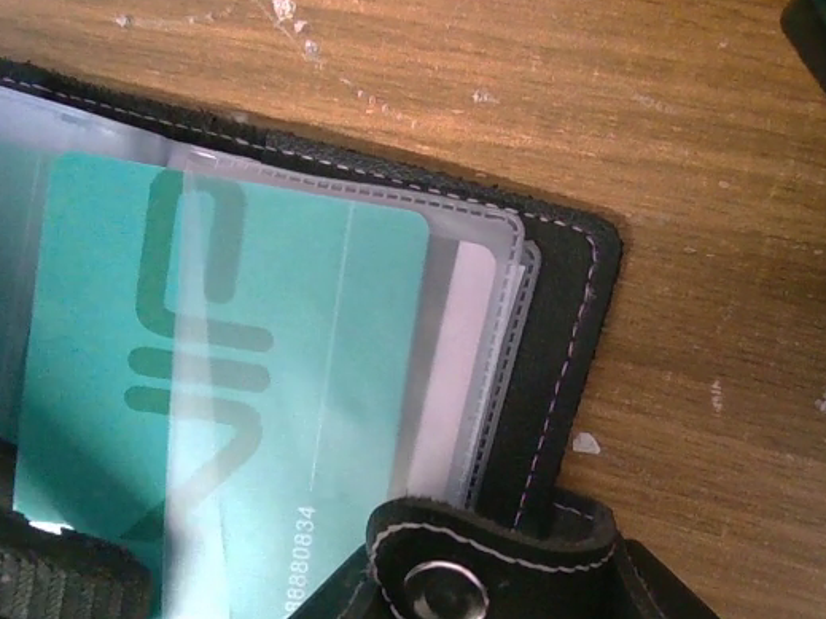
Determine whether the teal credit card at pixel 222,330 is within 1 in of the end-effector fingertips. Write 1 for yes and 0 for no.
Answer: 0
